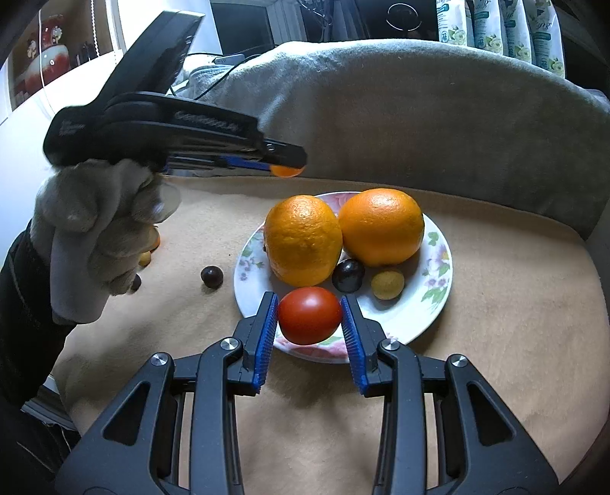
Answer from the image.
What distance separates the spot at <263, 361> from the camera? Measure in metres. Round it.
The depth is 0.08 metres.

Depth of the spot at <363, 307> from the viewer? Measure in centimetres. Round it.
Its depth is about 18 centimetres.

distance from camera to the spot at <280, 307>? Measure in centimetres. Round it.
It's about 11 centimetres away.

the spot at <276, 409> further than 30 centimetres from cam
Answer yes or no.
no

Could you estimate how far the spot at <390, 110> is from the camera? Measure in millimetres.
It's 205 millimetres away.

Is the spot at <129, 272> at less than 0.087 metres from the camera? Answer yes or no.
no

